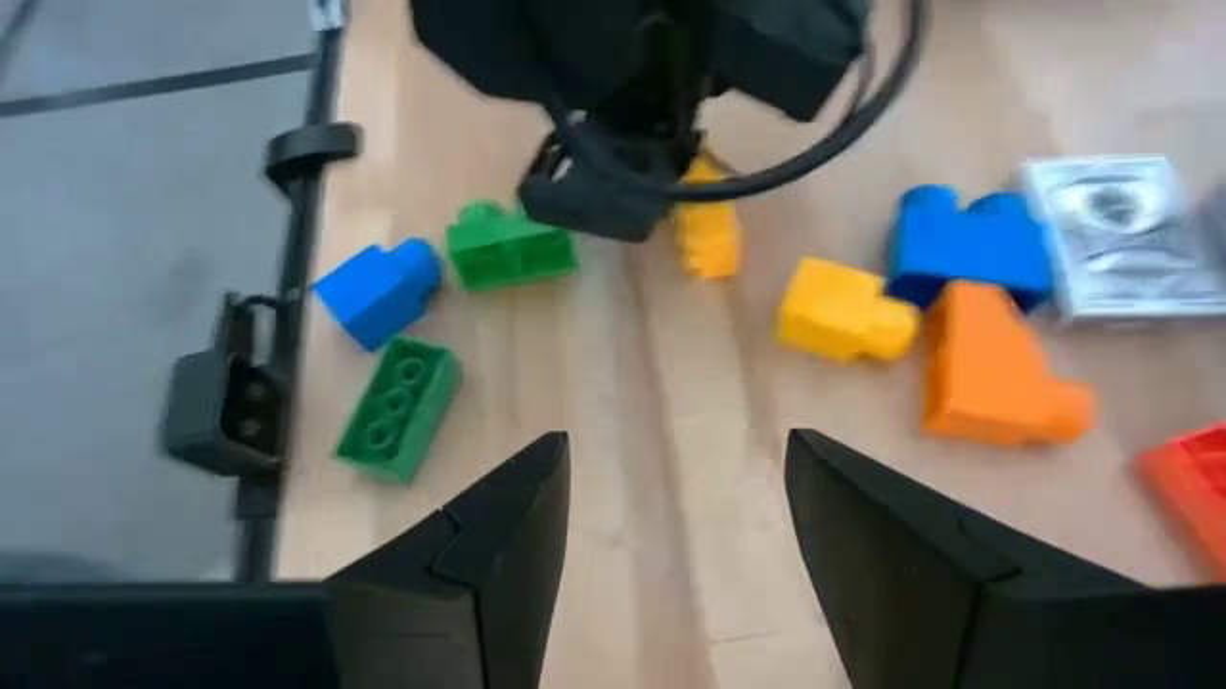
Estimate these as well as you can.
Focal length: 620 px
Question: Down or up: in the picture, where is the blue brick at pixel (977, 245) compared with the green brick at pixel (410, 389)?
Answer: Up.

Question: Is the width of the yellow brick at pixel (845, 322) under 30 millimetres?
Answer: Nope.

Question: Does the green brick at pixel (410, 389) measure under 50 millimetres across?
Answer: Yep.

